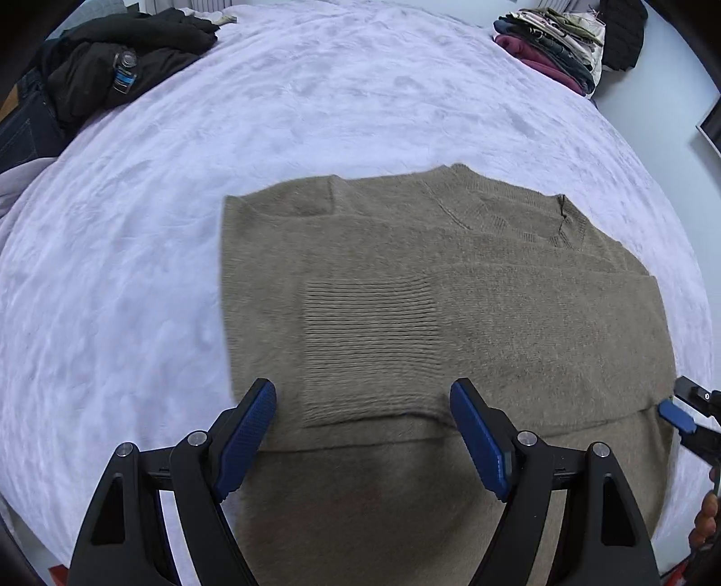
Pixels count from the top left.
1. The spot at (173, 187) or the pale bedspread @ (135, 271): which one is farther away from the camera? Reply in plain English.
Between the pale bedspread @ (135, 271) and the spot at (173, 187), the one that lies farther from the camera is the spot at (173, 187).
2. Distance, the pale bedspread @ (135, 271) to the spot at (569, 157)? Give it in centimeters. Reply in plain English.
The distance from the pale bedspread @ (135, 271) to the spot at (569, 157) is 49.2 centimeters.
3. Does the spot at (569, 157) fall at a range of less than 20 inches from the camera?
yes
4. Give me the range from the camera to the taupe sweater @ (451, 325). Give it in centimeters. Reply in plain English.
From where the picture was taken, the taupe sweater @ (451, 325) is about 15.9 centimeters away.
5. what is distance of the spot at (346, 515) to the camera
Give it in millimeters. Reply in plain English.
Looking through the camera, the spot at (346, 515) is about 114 millimeters away.
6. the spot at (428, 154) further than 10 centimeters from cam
yes
